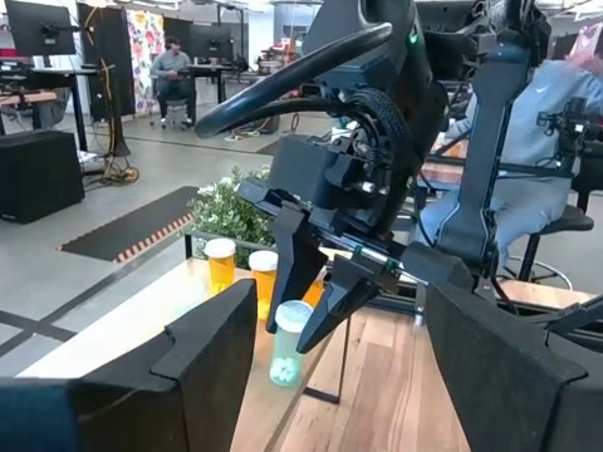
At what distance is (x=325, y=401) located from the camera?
48.1 centimetres

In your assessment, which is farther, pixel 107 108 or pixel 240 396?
pixel 107 108

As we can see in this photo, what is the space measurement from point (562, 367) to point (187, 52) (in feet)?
20.522

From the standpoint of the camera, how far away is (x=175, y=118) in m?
5.825

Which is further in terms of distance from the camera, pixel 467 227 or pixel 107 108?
pixel 107 108

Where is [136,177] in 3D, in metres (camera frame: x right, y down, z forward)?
(-1.645, -0.481, 4.099)

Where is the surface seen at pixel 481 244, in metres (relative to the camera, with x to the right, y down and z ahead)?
(0.260, 0.026, 0.578)

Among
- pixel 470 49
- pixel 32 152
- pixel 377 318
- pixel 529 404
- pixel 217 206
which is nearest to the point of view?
pixel 529 404

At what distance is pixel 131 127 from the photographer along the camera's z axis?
5899mm

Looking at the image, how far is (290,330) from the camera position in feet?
0.861

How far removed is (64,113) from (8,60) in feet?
1.804

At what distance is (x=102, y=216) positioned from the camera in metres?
3.198

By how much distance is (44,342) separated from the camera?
184.6cm

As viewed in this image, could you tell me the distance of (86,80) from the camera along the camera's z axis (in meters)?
4.326

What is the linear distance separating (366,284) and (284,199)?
0.086 m

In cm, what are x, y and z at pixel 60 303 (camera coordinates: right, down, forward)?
(-124.8, 40.2, 212.9)

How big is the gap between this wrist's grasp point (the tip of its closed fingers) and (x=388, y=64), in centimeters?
14.3

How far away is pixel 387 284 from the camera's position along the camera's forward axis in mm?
267

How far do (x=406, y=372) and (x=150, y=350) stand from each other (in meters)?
0.519

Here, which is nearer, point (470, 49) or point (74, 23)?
point (470, 49)

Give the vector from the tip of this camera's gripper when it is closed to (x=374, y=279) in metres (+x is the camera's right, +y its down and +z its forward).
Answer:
(0.032, 0.013, 0.142)

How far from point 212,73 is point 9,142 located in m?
3.482

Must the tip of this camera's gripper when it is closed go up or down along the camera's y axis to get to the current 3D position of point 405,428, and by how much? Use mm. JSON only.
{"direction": "down", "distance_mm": 207}

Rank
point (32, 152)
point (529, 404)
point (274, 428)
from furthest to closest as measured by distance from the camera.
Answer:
point (32, 152) → point (274, 428) → point (529, 404)

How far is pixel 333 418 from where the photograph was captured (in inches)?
18.04

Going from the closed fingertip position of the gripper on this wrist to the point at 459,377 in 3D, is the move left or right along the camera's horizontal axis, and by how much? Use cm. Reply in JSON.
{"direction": "right", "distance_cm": 2.2}

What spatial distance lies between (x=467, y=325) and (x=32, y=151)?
135.66 inches
